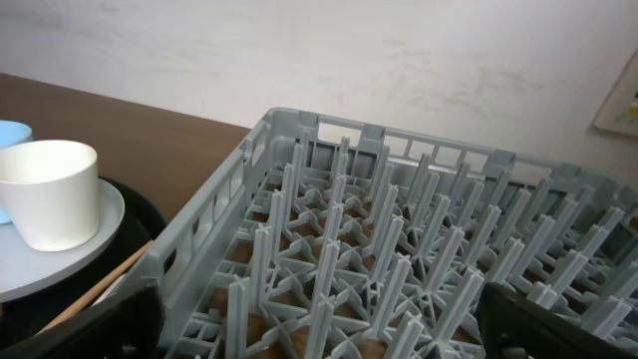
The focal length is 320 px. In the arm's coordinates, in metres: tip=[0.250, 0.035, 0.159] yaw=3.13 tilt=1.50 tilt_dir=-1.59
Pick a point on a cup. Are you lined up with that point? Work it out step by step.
Cup: at (50, 194)
Going straight down, the gripper lands: below the picture
Offset right in the picture ≈ -0.202 m
Offset up in the picture ≈ 0.147 m
Picture right, in the arm's axes = (cos(yaw), sin(yaw)) = (cos(3.13), sin(3.13)) = (-1.000, 0.012)
Picture up, in the arm's axes = (-sin(yaw), cos(yaw)) = (-0.012, -1.000)
Move = offset right × picture right + offset up × picture up = -0.202 × (-1.000, 0.012) + 0.147 × (-0.012, -1.000) = (0.200, -0.149) m
New position = tip + move = (0.250, 0.035) + (0.200, -0.149) = (0.450, -0.114) m
Distance to move = √(0.200² + (-0.149)²) = 0.249 m
Lined up (within 0.02 m)? 0.249 ≥ 0.02, so no
